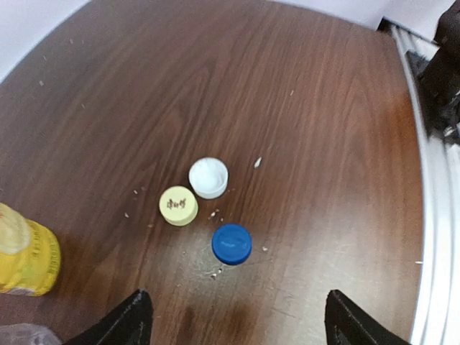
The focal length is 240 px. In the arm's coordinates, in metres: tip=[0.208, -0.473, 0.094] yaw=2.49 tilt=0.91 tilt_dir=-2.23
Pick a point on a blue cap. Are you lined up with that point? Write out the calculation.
Blue cap: pixel (232, 241)
Spot straight below the gripper: (237, 301)
Gap right in the image ≈ -0.004 m
Gap up in the image ≈ 0.045 m
Image right, in the arm's axes = (cos(yaw), sin(yaw)) = (cos(2.49), sin(2.49)) = (-0.795, 0.606)
Image up, in the arm's axes = (-sin(yaw), cos(yaw)) = (-0.606, -0.795)
Move = gap right · image right + gap up · image up = -0.004 · (-0.795, 0.606) + 0.045 · (-0.606, -0.795) = (-0.024, -0.038) m
New position = tip + move = (0.208, -0.473) + (-0.024, -0.038) = (0.184, -0.511) m
Distance to move = √((-0.024)² + (-0.038)²) = 0.045 m
Lined up (within 0.02 m)? 0.045 ≥ 0.02, so no
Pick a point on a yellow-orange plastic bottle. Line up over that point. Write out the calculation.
Yellow-orange plastic bottle: pixel (29, 247)
Spot straight below the gripper: (237, 301)
Gap right in the image ≈ -0.157 m
Gap up in the image ≈ 0.019 m
Image right, in the arm's axes = (cos(yaw), sin(yaw)) = (cos(2.49), sin(2.49)) = (-0.795, 0.606)
Image up, in the arm's axes = (-sin(yaw), cos(yaw)) = (-0.606, -0.795)
Move = gap right · image right + gap up · image up = -0.157 · (-0.795, 0.606) + 0.019 · (-0.606, -0.795) = (0.113, -0.110) m
New position = tip + move = (0.208, -0.473) + (0.113, -0.110) = (0.321, -0.583) m
Distance to move = √(0.113² + (-0.110)²) = 0.158 m
Already lined up (within 0.02 m)? 0.158 ≥ 0.02, so no
